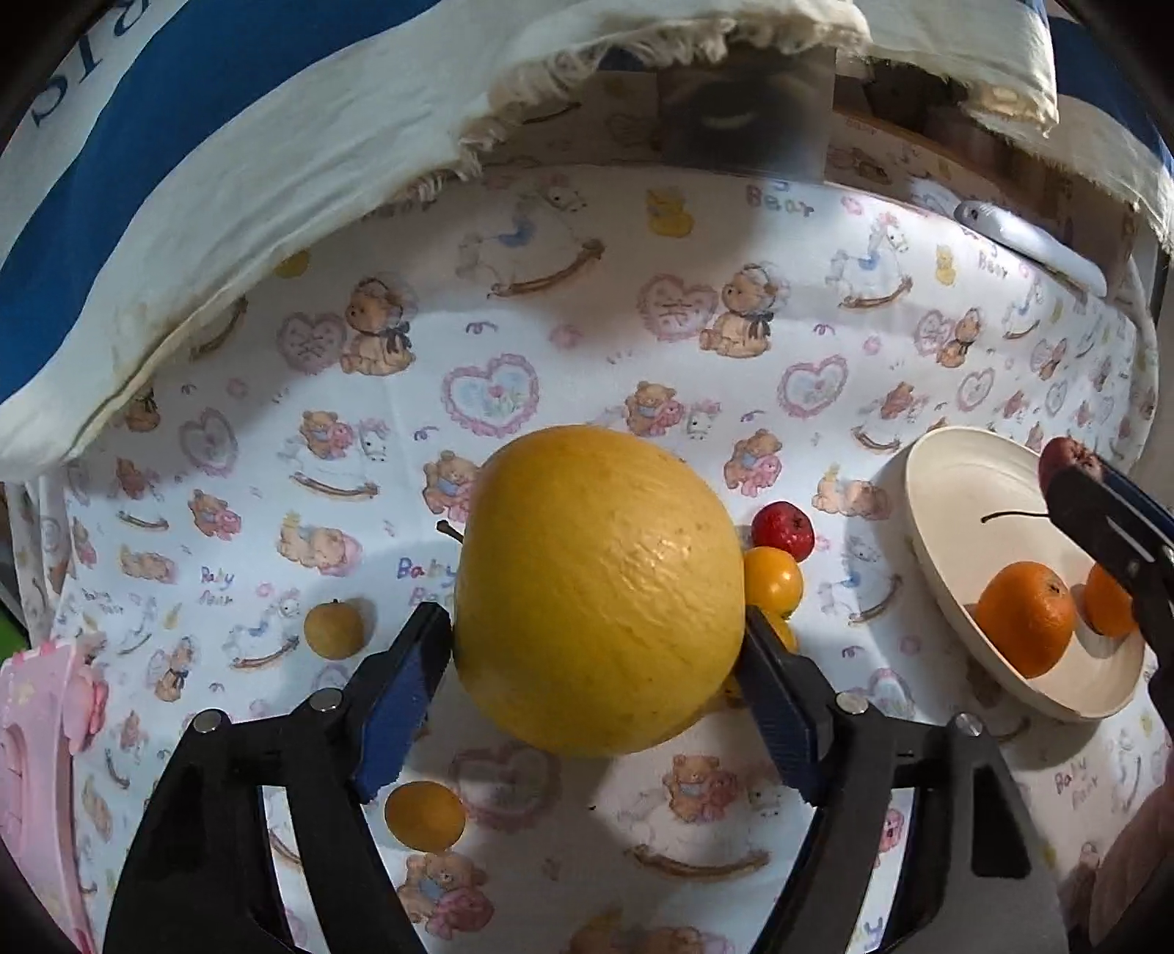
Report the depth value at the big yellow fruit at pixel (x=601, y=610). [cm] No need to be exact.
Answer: About 8 centimeters from the camera.
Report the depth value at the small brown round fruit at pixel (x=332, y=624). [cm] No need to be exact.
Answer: About 14 centimeters from the camera.
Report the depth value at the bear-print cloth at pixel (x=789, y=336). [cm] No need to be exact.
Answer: About 15 centimeters from the camera.
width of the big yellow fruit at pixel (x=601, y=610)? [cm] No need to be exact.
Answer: 6 centimeters wide.
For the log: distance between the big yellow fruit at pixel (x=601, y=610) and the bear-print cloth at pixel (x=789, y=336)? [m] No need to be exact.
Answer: They're about 0.13 meters apart.
